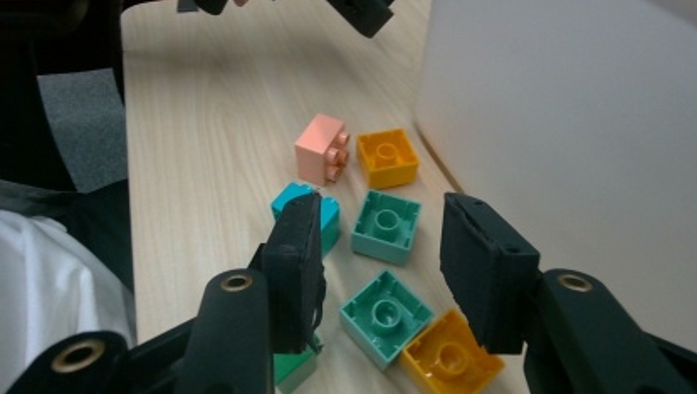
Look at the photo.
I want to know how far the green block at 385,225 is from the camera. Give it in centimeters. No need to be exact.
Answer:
21 centimeters
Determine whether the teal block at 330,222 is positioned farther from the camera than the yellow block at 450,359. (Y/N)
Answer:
Y
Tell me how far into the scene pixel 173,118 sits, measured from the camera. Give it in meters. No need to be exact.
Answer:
0.28 meters
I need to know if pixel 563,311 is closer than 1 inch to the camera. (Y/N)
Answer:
N
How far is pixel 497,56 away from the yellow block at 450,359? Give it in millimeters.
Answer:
136 millimeters
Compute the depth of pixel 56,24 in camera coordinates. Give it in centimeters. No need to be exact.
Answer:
27 centimeters
